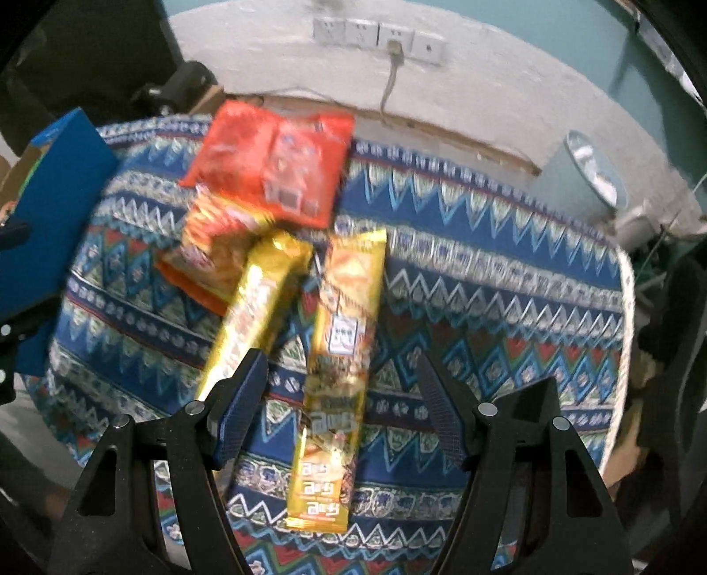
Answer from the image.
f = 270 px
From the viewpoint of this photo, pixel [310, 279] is 8 in away.
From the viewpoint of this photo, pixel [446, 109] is 24 in away.
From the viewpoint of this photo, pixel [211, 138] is 8 in away.
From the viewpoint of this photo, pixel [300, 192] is 8 in away.
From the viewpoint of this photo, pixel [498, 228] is 8 in away.
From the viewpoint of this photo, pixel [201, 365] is 7 in away.
